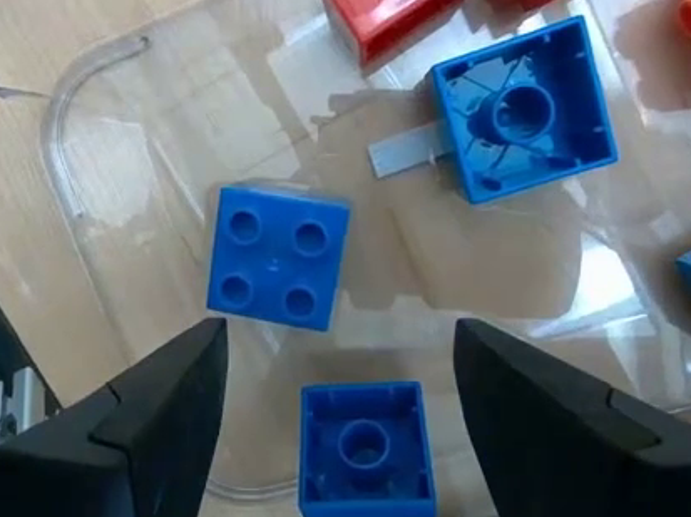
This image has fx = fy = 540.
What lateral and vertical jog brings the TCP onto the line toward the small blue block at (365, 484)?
right by 7 mm and down by 41 mm
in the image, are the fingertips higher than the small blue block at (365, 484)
yes
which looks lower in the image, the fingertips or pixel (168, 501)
pixel (168, 501)
